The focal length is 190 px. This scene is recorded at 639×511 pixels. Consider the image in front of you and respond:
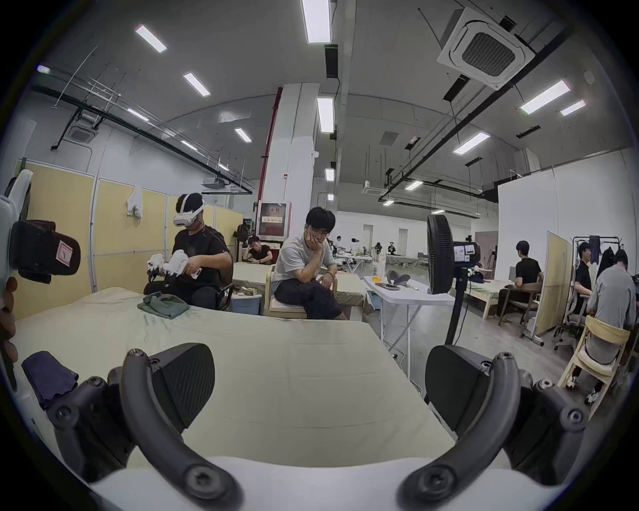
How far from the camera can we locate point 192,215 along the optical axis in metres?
1.09

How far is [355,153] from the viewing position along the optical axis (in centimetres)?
766.2

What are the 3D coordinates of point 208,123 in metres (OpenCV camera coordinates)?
(-3.778, -4.522, 4.681)

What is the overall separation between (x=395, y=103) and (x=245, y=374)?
6.45 m

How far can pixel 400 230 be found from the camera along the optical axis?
29.193 ft

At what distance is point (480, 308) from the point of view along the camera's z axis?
2.71 m

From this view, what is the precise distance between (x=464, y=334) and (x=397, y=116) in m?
6.01

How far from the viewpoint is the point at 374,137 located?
6.18m

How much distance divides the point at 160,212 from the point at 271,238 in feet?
7.82

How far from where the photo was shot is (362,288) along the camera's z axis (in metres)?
1.99

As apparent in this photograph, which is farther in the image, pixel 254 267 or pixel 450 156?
pixel 450 156

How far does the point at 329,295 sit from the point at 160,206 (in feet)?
6.90

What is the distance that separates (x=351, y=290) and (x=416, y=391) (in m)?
1.41

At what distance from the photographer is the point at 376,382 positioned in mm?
537

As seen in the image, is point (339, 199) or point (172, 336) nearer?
point (172, 336)

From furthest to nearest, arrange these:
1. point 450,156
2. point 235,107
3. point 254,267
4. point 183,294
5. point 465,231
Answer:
1. point 465,231
2. point 450,156
3. point 235,107
4. point 254,267
5. point 183,294

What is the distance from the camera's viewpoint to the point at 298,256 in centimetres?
131.8

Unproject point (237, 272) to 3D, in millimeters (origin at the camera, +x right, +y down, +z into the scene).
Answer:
(-1039, 204, 2247)

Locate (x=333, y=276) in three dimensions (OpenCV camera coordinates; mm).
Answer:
(108, 155, 1443)

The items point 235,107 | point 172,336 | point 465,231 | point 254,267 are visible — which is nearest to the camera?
point 172,336

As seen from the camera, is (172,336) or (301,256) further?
(301,256)

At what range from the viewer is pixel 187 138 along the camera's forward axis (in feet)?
18.20

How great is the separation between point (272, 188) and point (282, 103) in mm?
2473
